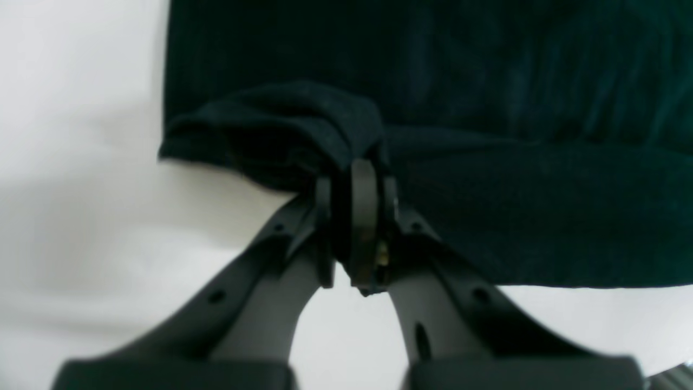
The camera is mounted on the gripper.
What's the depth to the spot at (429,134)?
170 millimetres or so.

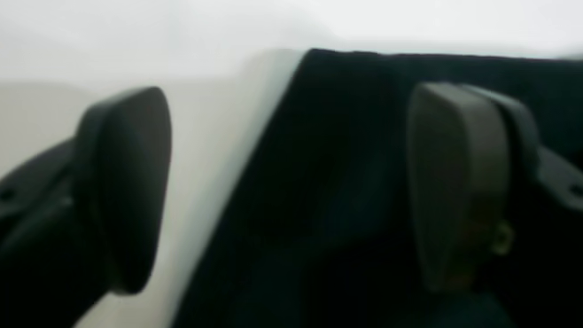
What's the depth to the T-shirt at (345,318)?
157 millimetres or so.

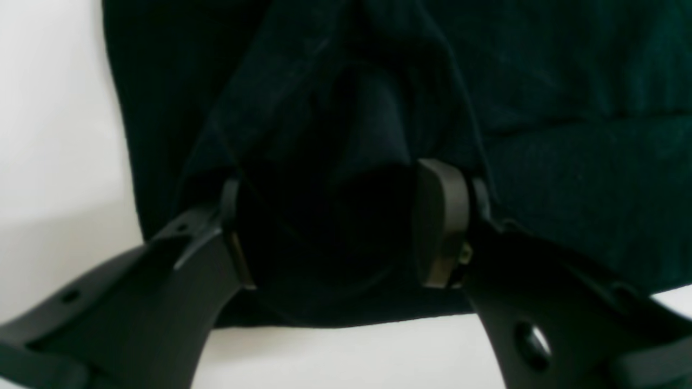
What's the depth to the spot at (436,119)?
122 millimetres or so.

